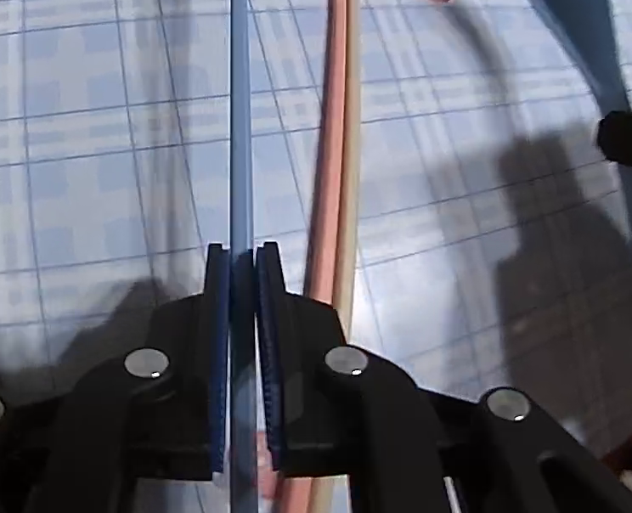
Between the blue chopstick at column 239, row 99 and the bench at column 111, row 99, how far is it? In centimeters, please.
about 5 centimeters

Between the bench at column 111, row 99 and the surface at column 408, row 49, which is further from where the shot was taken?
the surface at column 408, row 49

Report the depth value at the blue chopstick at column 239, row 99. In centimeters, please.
about 14 centimeters

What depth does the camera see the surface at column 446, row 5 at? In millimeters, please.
about 213 millimeters

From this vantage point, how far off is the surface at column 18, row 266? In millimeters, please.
about 139 millimeters

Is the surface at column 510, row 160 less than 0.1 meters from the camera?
no

